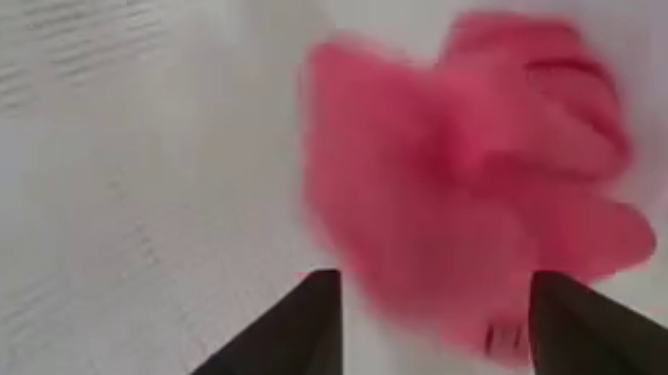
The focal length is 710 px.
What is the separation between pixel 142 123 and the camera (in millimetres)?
219

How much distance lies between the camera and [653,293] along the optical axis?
0.246m

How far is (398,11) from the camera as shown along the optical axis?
262 millimetres

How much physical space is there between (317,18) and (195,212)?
97 mm

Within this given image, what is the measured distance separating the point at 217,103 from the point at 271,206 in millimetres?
40

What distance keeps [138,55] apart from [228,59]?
0.034m

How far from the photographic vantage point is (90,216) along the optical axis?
203mm

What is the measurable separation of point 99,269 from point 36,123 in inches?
1.71

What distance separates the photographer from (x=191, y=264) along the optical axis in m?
0.223

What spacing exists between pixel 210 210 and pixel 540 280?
0.149m

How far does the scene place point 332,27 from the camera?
0.919ft

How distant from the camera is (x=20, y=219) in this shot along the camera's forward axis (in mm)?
190

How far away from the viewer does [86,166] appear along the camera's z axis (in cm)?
20.4

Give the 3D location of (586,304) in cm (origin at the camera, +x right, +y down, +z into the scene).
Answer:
(3.2, 1.5, 8.8)

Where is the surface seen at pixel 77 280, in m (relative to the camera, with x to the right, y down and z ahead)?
(-0.069, 0.025, 0.198)

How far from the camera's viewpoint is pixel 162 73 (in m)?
0.227

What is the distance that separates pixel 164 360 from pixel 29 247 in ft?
0.167

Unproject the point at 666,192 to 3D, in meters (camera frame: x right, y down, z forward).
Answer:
(0.102, 0.002, 0.208)
